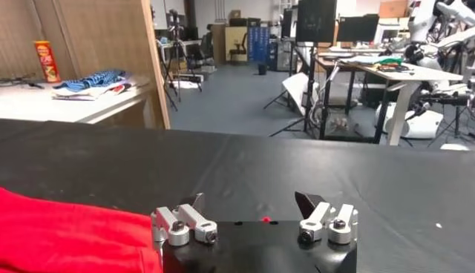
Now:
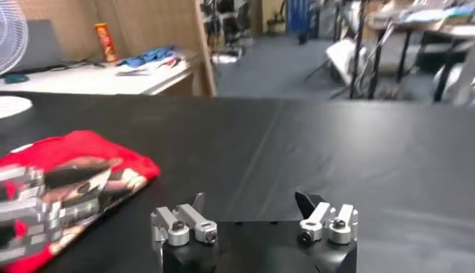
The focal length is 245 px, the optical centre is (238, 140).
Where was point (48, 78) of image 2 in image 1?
out of view
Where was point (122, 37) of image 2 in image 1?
[68, 57]
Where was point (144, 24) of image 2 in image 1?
[94, 46]
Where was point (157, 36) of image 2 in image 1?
[108, 59]
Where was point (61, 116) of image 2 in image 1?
out of view
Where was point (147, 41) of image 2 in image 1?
[96, 63]
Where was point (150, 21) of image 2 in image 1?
[101, 43]
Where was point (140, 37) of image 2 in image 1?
[89, 59]
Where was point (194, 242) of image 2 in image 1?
on the gripper
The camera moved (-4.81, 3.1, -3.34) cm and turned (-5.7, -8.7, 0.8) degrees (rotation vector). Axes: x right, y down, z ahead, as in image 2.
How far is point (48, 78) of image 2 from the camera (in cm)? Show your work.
Same point in image 1: out of view, so can't triangulate
Depth ~ 120.2 cm
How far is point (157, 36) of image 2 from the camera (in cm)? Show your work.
Same point in image 1: (108, 59)
Lens distortion: small
Corrected for the turn = (108, 59) rotated by (5.7, 8.7, -0.8) degrees = (147, 39)
Disparity in x = 147 - 157 = -10 px
Pixels from centre = 147 - 238 = -91 px
Depth = (focal length * move right - pixels from centre * move ahead) / disparity = (245 * (-4.81) - (-91) * (-3.34)) / (-10) = (-1178.45 - 303.94) / (-10) = -1482.39 / (-10) = 148.2 cm
